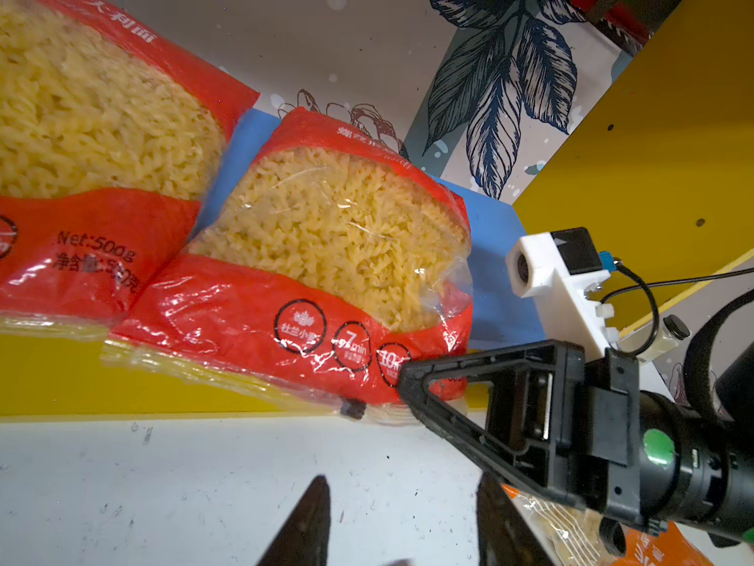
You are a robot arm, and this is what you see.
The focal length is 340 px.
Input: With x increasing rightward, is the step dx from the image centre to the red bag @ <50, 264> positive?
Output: No.
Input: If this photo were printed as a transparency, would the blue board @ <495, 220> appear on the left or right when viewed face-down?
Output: Left.
